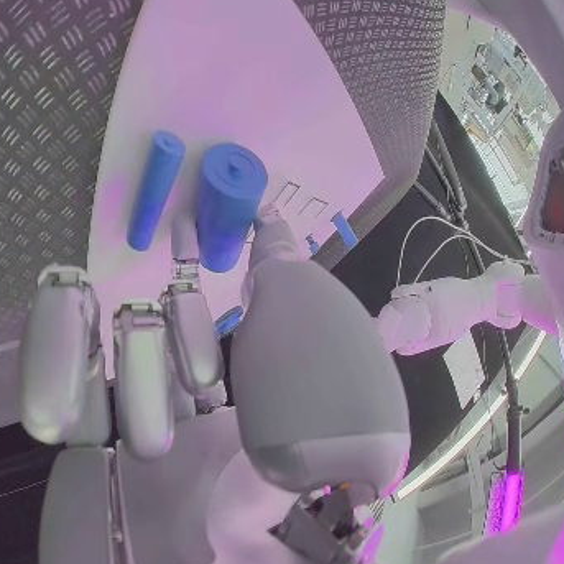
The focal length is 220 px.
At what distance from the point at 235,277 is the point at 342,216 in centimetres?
15.8

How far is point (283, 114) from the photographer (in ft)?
0.380

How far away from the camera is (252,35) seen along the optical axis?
0.070m

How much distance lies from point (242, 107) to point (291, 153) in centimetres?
5.9

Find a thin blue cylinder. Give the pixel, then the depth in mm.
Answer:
(155, 189), 78 mm

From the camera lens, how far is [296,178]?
0.580ft

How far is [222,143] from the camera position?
10.1 centimetres

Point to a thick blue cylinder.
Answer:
[232, 208]

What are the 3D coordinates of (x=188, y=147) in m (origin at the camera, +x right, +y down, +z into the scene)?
(-0.043, -0.052, 0.091)

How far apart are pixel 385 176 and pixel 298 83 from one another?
312mm

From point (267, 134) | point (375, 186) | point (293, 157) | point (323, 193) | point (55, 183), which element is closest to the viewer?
point (55, 183)

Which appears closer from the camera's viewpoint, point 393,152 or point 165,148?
point 165,148

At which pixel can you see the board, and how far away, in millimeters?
[255,51], 76 millimeters

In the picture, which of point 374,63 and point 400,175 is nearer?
point 374,63

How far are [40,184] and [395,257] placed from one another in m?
1.062

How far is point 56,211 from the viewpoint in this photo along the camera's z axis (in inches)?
2.48

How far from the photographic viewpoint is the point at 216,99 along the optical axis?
83 millimetres

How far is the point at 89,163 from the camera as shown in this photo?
0.208 feet

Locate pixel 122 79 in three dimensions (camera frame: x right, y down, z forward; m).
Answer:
(-0.052, -0.058, 0.050)

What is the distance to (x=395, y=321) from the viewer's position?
0.391m
